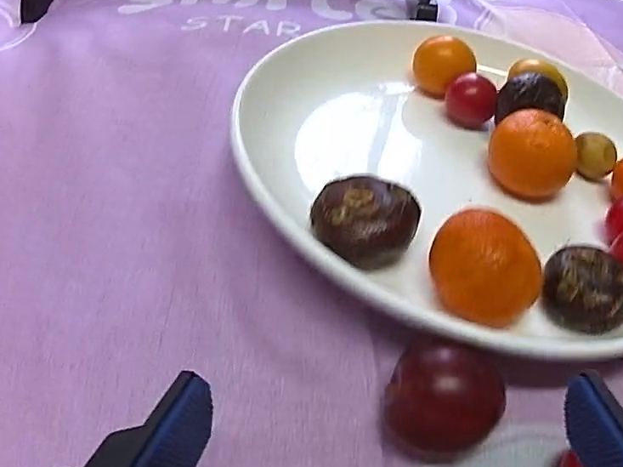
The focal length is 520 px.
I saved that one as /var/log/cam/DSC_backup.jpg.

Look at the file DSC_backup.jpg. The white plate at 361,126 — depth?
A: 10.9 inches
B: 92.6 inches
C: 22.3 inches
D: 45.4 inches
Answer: A
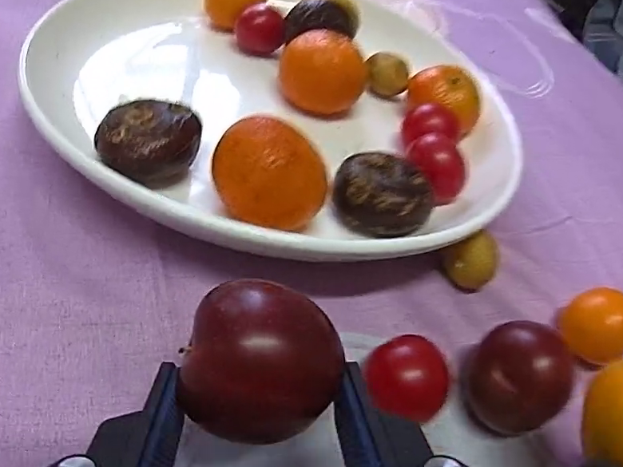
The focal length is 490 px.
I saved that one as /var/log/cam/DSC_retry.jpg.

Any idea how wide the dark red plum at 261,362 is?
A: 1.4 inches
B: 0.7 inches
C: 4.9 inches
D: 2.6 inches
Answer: A
